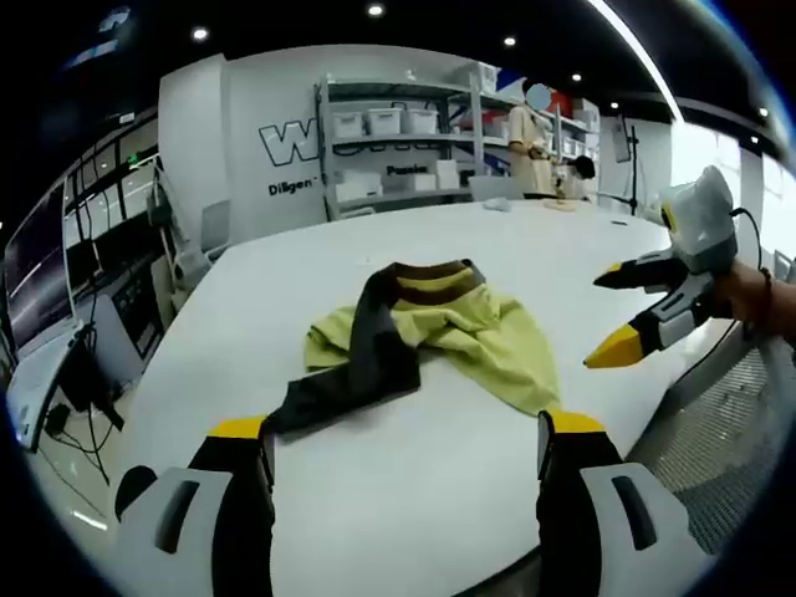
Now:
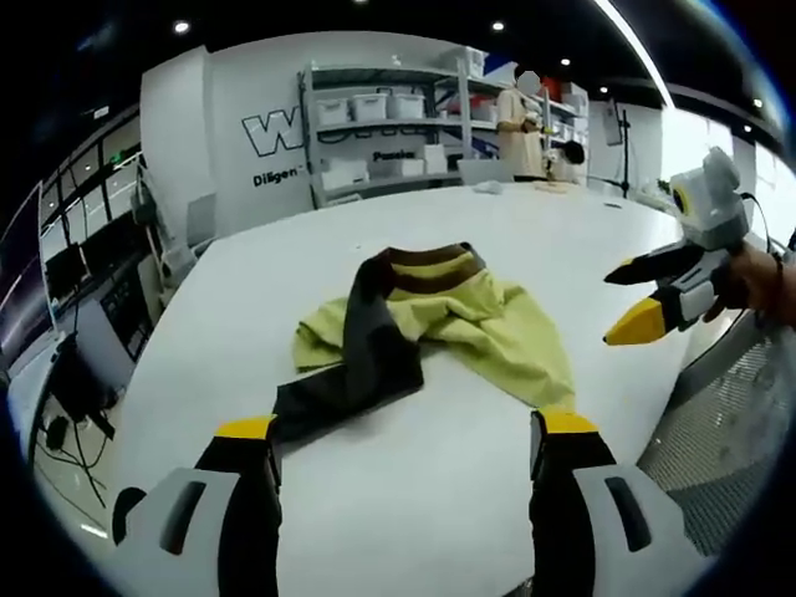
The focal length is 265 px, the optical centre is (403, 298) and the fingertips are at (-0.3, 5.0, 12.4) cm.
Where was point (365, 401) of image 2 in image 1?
[366, 397]
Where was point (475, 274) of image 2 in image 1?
[473, 289]
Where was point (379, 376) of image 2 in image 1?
[381, 377]
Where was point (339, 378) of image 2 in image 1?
[344, 377]
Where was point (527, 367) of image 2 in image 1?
[516, 374]
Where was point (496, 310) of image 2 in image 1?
[492, 322]
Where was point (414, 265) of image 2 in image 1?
[418, 279]
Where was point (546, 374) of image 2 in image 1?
[533, 382]
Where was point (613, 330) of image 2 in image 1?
[593, 355]
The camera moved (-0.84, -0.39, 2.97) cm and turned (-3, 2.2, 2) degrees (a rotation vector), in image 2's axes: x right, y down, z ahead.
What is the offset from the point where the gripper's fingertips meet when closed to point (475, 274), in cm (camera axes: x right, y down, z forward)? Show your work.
Match in image 1: (473, 289)
Lens distortion: too large to triangulate
Depth by eye ≈ 30.7 cm
Right of the camera ≈ 8.6 cm
Down from the camera ≈ -2.9 cm
Offset = (right, down, depth) - fingertips = (8.6, -2.9, 30.7) - (-0.3, 5.0, 12.4) = (8.9, -7.9, 18.3) cm
Between the fingers? no
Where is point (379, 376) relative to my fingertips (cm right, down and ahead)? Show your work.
Match in image 1: (381, 377)
Lens distortion: too large to triangulate
Depth by eye ≈ 21.6 cm
Right of the camera = (x - centre x) × depth / focal length = (379 - 403) × 21.6 / 265 = -2.0 cm
Down from the camera = (y - centre y) × depth / focal length = (376 - 298) × 21.6 / 265 = 6.4 cm
Offset = (right, down, depth) - fingertips = (-2.0, 6.4, 21.6) - (-0.3, 5.0, 12.4) = (-1.7, 1.4, 9.2) cm
Between the fingers? no
